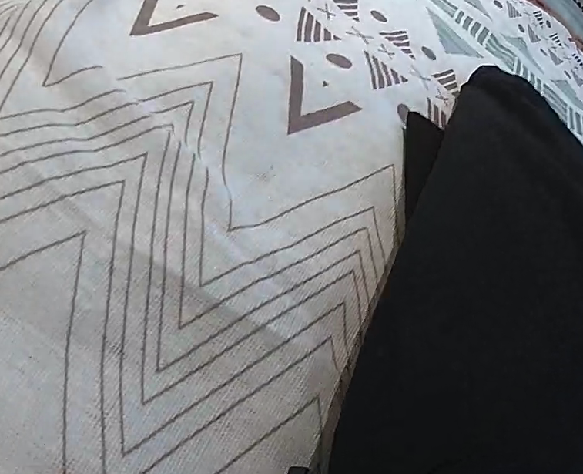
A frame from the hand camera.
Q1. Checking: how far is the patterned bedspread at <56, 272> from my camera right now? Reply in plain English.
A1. The patterned bedspread at <56, 272> appears at a camera distance of 0.113 meters.

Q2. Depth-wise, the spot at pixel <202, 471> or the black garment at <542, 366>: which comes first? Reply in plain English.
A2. In the depth comparison of the spot at pixel <202, 471> and the black garment at <542, 366>, the closer one is the spot at pixel <202, 471>.

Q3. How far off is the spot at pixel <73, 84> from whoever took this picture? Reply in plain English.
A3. The camera sees the spot at pixel <73, 84> at a depth of 0.146 meters.

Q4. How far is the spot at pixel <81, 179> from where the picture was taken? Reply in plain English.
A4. The z-distance from the camera to the spot at pixel <81, 179> is 0.130 meters.

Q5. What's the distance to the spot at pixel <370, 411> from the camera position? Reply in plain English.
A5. The z-distance from the camera to the spot at pixel <370, 411> is 0.121 meters.

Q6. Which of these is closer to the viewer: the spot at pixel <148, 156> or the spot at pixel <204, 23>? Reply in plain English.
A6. Comparing the spot at pixel <148, 156> with the spot at pixel <204, 23>, the nearer to the camera is the spot at pixel <148, 156>.

